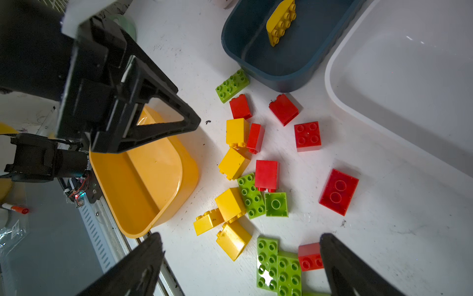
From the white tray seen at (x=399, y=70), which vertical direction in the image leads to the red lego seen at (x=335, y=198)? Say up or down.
down
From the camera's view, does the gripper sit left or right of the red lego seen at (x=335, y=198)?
left
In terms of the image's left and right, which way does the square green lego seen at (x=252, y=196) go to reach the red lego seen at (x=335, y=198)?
right
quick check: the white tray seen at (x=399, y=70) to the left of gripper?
no
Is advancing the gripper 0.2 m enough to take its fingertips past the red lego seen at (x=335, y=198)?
yes
